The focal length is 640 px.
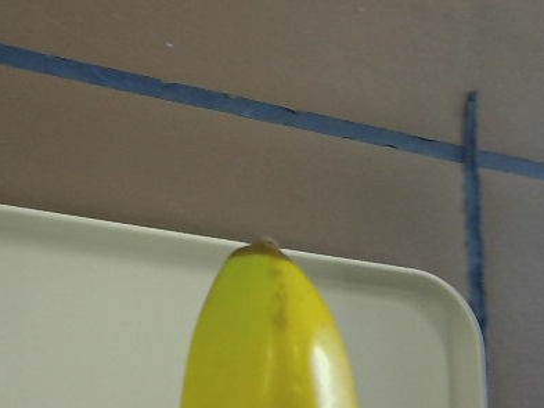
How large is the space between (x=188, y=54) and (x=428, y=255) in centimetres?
15.4

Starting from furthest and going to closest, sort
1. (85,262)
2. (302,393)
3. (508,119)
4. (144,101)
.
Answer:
(508,119) → (144,101) → (85,262) → (302,393)

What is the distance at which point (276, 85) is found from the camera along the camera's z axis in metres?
0.32

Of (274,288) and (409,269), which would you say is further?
(409,269)

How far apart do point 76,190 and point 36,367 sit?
0.245 feet

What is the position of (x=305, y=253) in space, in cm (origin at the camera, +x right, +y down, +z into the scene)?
(1.5, 2.3, 29.4)

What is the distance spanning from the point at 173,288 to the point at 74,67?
0.361ft

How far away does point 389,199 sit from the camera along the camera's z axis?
1.073ft

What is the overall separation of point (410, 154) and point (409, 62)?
0.173 ft

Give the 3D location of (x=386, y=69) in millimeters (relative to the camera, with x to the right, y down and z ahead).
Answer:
(61, -71, 346)

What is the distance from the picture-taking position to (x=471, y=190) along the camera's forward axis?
1.136 ft

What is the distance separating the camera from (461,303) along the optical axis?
31.0 centimetres

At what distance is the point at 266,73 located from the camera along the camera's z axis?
320 millimetres

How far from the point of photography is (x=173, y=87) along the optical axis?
30.0cm

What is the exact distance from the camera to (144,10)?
1.000ft

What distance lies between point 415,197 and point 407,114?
0.04m

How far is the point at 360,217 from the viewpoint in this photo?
0.32m

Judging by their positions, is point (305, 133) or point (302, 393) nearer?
point (302, 393)

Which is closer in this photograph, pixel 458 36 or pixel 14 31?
pixel 14 31

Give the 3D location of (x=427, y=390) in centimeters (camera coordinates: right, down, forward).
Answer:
(7.1, 8.6, 30.5)

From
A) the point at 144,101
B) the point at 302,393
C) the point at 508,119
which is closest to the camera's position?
the point at 302,393

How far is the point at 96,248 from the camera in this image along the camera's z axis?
266 mm

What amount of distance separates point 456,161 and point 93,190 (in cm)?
18.9
